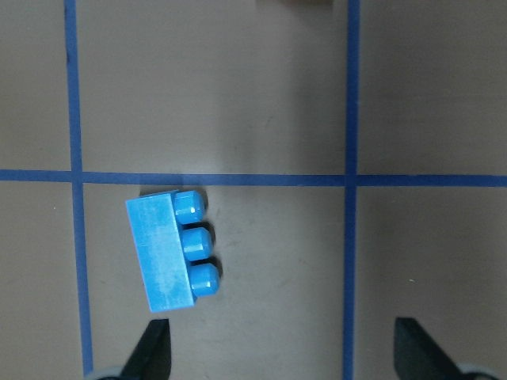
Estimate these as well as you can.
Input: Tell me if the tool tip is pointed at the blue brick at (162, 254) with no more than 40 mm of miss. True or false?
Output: false
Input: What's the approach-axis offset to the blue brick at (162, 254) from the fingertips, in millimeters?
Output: 132 mm or so.
